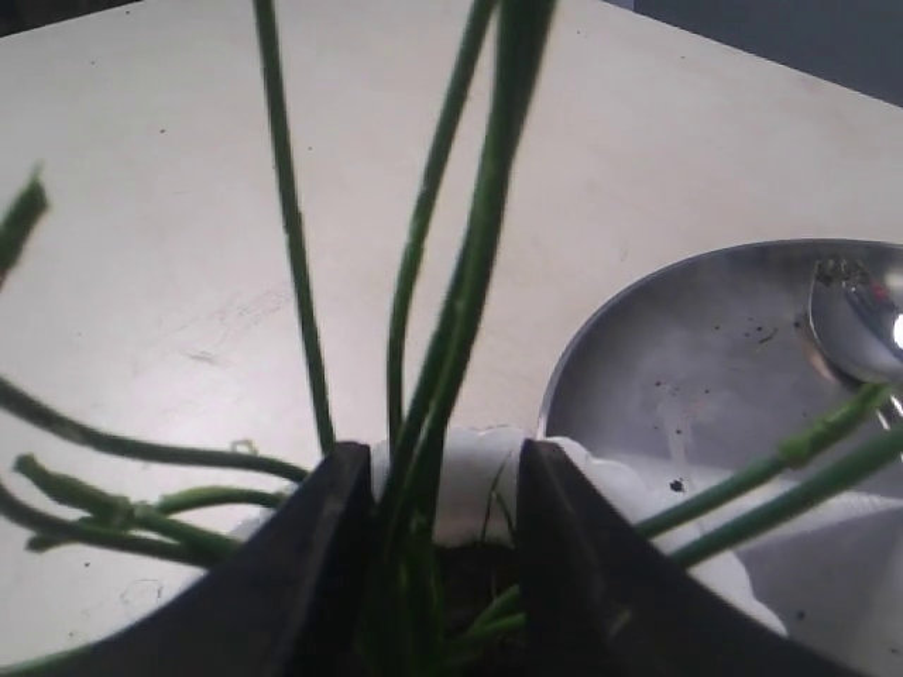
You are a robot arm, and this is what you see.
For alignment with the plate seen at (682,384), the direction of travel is right.
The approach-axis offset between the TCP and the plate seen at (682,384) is 132 mm.
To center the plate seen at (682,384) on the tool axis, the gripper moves 89 mm right and 46 mm down.
